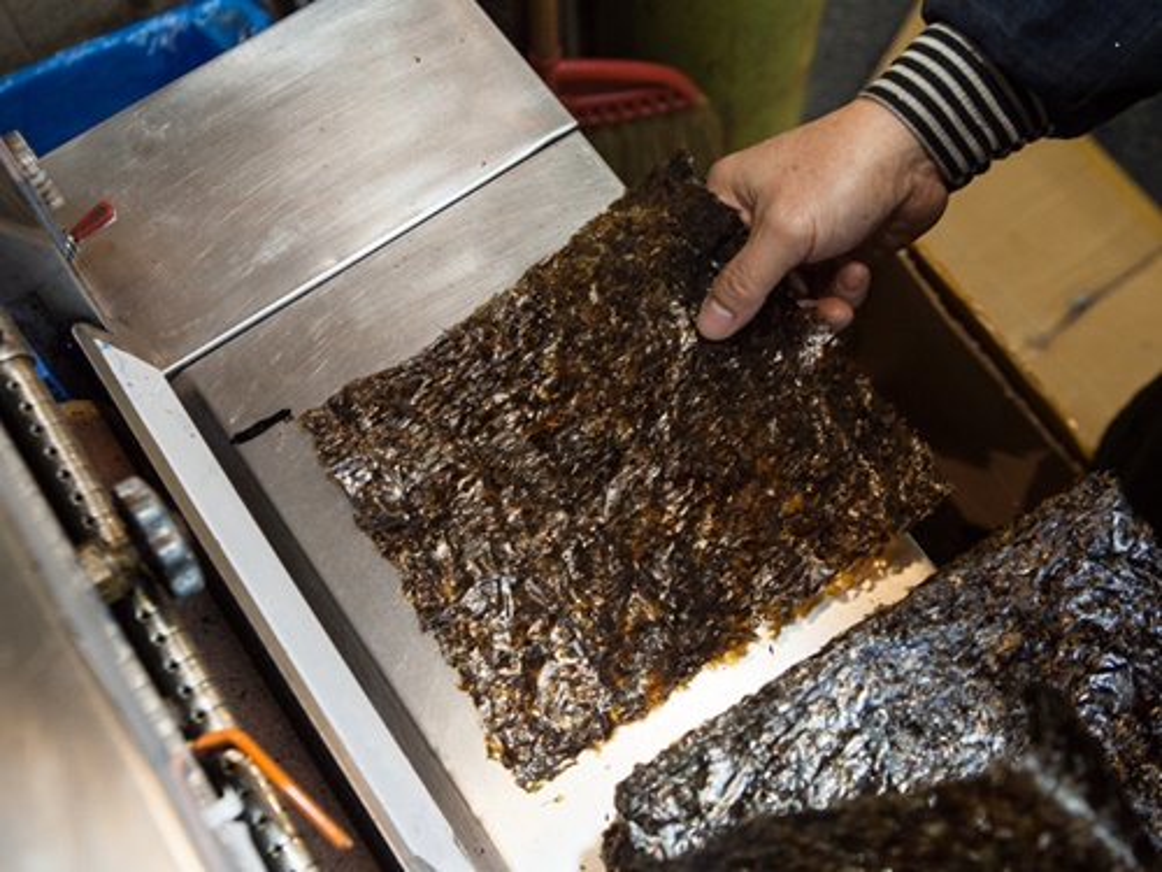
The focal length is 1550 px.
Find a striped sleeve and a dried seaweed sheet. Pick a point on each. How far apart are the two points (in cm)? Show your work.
Striped sleeve: at (958, 103), depth ≈ 70.1 cm
Dried seaweed sheet: at (614, 477), depth ≈ 64.8 cm
Gap in the image plane ≈ 22.9 cm
Depth gap = 70.1 − 64.8 = 5.3 cm
Total distance = √(gap in the image plane² + depth gap²) = √(22.9² + 5.3²) = 23.5 cm
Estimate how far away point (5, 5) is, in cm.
87.4
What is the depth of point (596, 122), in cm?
97.3
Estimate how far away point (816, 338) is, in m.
0.670
